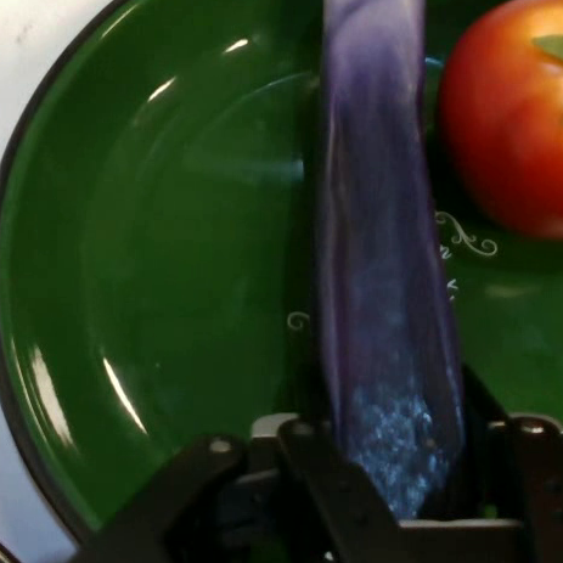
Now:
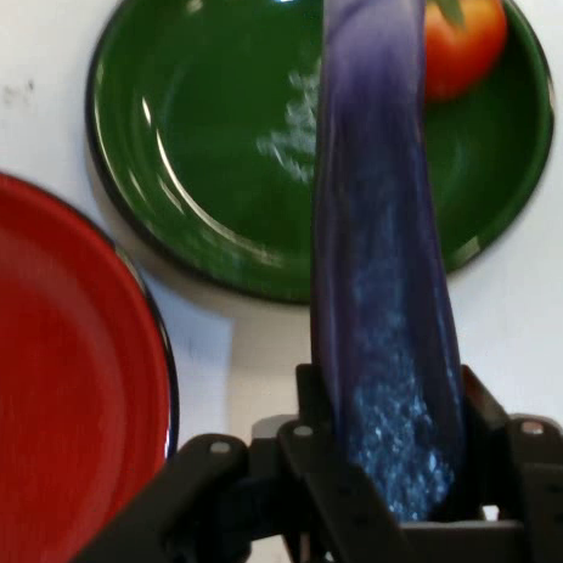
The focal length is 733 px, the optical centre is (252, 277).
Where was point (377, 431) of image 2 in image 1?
moved
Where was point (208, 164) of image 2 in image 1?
[208, 372]
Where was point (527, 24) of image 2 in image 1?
out of view
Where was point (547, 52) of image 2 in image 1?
out of view
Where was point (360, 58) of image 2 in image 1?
moved
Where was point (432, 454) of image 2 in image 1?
moved
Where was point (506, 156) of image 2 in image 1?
out of view
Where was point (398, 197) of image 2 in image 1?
moved
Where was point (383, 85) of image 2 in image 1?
moved
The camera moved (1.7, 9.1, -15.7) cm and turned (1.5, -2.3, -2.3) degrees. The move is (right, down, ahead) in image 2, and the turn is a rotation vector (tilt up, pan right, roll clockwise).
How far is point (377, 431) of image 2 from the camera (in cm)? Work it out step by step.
Match in image 1: it moved, so can't triangulate
Depth ~ 15.5 cm
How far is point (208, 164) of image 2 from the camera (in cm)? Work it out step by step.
Match in image 1: (208, 372)
Lens distortion: small
Without the rotation = (208, 372) rotated by (-1.5, 2.3, 2.3) degrees = (233, 390)
Shift in y = 390 - 164 = 226 px
Pixels from centre = 390 - 277 = 113 px
Depth = (focal length * move down - pixels from centre * move ahead) / shift = (733 * 9.1 - 113 * (-15.7)) / 226 = (6670.3 - (-1774.1)) / 226 = 8444.4 / 226 = 37.4 cm
